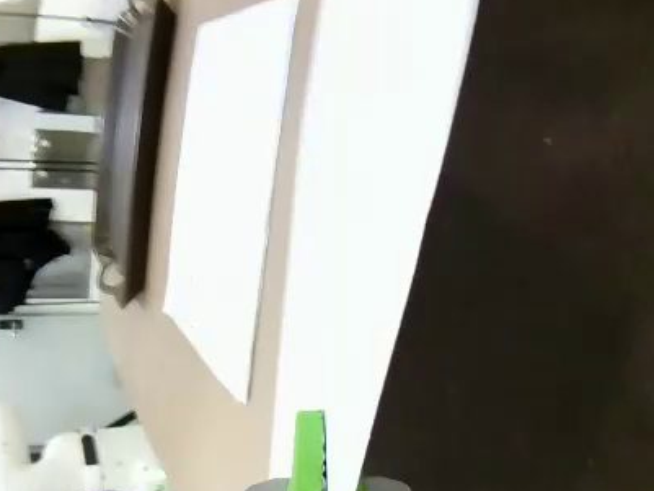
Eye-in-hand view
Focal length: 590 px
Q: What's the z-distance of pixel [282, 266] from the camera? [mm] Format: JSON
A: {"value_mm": 378}
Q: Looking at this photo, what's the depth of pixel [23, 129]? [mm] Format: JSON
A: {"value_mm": 3909}
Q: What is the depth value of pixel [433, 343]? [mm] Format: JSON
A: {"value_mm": 244}
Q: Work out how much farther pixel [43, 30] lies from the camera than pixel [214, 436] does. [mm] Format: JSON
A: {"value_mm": 3311}
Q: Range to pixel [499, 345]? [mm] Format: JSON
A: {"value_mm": 210}
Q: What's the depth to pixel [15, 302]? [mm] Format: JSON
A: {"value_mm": 3978}
